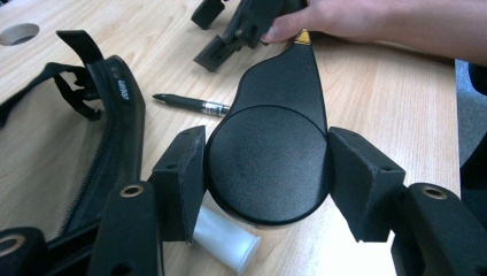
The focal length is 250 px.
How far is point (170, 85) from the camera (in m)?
0.27
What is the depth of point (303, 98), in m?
0.11
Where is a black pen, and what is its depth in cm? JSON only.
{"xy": [208, 107], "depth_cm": 23.3}
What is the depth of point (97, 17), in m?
0.34
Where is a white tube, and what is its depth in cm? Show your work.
Pixel: (232, 244)
Endpoints: (214, 254), (231, 223)
Span in pixels = √((231 - 214)² + (254 - 223)²) = 35 px
Real span ≈ 2.2 cm
Depth = focal length × real span / span in pixels = 250 × 2.2 / 35 = 15.7 cm
